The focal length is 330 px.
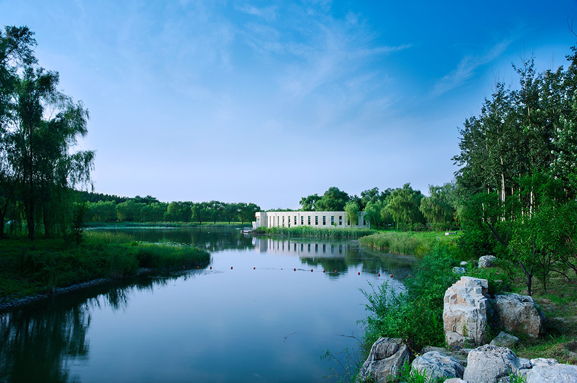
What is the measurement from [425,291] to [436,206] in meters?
37.3

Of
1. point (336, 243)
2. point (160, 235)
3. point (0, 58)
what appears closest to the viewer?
point (0, 58)

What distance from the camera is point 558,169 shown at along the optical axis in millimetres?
12766

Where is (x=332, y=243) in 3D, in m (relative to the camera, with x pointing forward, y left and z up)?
(41.00, -5.49, -6.42)

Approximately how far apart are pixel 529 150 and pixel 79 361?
73.4ft

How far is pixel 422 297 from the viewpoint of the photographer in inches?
351

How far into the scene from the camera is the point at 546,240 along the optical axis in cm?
717

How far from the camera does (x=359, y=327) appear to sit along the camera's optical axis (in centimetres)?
1027

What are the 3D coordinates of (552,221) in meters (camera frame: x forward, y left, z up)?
(6.97, -5.57, -0.63)

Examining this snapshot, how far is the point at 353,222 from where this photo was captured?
57031mm

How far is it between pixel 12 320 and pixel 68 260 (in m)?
5.29

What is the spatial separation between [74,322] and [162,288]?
5.27 meters

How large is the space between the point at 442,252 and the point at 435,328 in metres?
4.45

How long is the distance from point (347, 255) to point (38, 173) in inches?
887

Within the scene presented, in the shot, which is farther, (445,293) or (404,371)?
(445,293)

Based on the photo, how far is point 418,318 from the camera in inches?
289

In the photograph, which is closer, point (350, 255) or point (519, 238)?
point (519, 238)

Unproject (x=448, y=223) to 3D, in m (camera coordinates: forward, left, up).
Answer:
(42.75, -20.74, -4.20)

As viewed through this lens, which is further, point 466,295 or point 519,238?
point 519,238

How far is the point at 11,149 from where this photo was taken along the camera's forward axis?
16.8 m

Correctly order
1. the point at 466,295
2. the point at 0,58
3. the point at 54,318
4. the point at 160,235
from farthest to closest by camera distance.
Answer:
the point at 160,235
the point at 0,58
the point at 54,318
the point at 466,295

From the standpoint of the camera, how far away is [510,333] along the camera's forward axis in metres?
6.52

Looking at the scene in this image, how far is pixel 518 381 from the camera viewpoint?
407 cm
